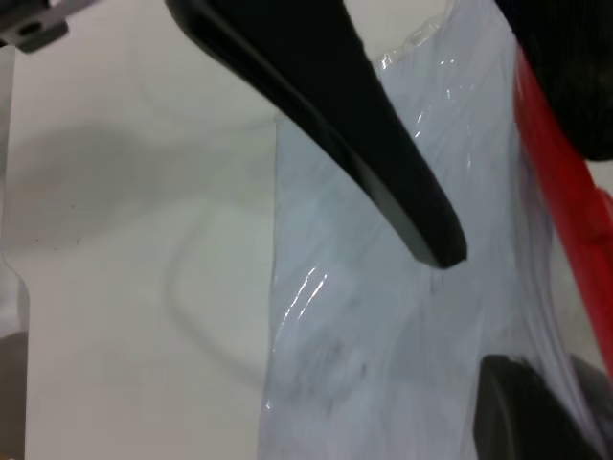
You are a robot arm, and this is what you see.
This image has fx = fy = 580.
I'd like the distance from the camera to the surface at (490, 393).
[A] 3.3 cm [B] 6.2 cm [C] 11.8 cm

[C]

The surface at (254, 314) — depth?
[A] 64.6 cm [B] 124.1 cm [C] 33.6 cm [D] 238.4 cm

[C]

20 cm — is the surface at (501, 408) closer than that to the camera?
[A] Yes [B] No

[A]

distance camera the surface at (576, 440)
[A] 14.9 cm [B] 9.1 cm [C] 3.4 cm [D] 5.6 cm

[B]

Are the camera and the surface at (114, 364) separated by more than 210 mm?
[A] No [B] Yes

[B]

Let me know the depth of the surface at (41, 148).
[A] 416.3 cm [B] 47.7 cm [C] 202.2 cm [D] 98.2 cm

[B]

